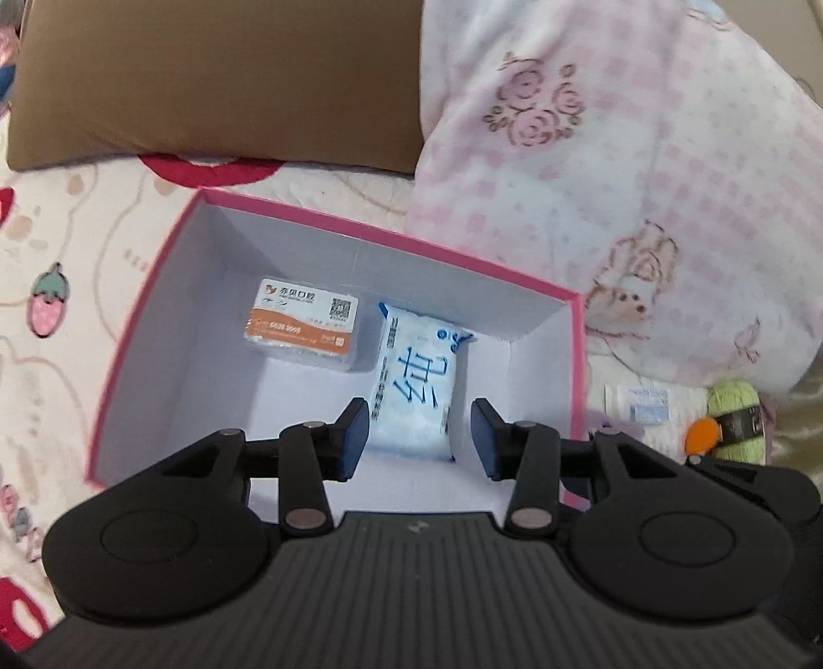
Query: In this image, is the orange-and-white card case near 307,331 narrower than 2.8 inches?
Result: Yep.
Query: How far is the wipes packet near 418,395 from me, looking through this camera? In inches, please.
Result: About 11.4 inches.
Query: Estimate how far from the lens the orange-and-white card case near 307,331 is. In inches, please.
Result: About 11.0 inches.
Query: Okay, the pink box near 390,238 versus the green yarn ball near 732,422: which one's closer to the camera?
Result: The pink box.
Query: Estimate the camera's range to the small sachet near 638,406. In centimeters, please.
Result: About 34.9 centimeters.
